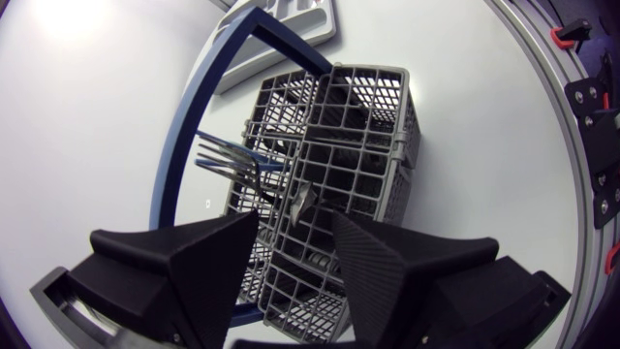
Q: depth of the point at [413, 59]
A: 0.251 metres
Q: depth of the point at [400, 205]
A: 0.177 metres
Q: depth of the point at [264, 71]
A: 0.425 metres
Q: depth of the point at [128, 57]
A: 0.537 metres
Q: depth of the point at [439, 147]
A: 0.213 metres
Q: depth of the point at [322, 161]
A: 0.162 metres
